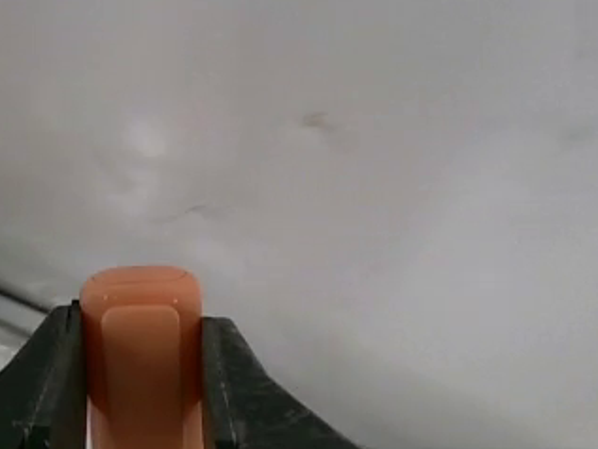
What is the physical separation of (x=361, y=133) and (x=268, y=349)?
15.8 cm

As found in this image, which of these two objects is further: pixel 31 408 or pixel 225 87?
pixel 225 87

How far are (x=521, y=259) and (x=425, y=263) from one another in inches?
0.99

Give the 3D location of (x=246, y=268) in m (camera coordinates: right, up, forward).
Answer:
(-0.017, -0.014, 0.238)

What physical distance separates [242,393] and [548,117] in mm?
81

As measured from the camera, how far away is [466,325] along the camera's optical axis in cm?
23.7

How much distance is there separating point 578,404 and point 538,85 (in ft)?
0.574

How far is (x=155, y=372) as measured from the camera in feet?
0.442

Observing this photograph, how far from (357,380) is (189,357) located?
183mm

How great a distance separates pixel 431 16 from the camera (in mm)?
127

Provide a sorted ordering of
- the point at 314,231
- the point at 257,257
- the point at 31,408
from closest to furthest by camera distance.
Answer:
the point at 31,408 < the point at 314,231 < the point at 257,257

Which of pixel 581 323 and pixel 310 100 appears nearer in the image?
pixel 310 100

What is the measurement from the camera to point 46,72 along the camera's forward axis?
0.543ft

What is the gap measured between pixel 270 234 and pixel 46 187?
0.233 ft

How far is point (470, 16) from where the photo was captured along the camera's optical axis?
125 millimetres

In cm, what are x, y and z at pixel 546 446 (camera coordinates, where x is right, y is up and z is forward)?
(10.3, -9.4, 32.9)

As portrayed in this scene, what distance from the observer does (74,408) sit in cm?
10.2

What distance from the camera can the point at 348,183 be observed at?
179mm

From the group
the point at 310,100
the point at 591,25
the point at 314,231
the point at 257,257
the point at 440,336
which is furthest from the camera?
the point at 440,336

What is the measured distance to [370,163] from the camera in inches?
6.68

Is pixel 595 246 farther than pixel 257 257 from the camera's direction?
No

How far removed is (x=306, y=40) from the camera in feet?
0.453

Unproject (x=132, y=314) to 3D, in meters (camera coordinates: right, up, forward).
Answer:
(-0.030, -0.016, 0.131)
